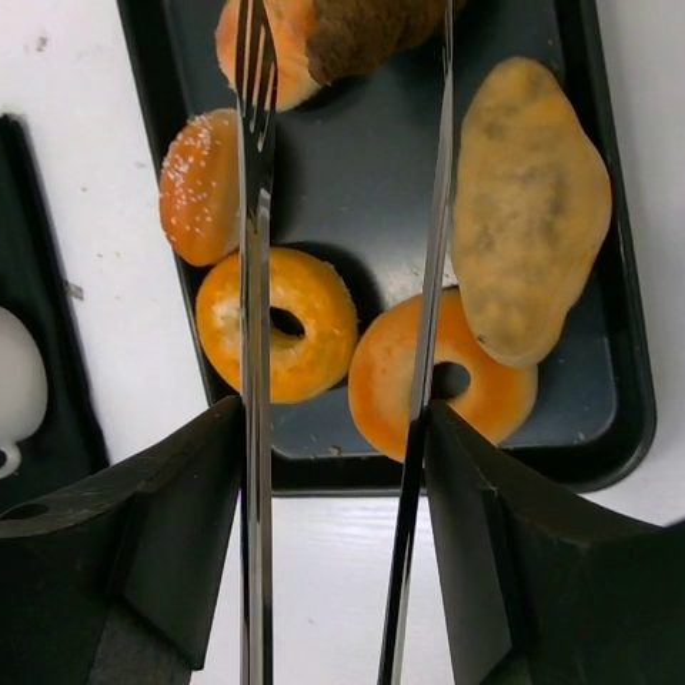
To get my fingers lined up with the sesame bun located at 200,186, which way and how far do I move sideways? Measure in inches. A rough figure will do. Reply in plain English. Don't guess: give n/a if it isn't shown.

Roughly 3 in left for the sesame bun located at 200,186.

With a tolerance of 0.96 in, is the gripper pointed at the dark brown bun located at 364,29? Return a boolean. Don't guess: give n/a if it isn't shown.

False

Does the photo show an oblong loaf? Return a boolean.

True

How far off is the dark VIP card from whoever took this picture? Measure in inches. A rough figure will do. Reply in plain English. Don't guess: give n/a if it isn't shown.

n/a

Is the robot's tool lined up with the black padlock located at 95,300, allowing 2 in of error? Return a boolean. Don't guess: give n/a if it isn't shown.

n/a

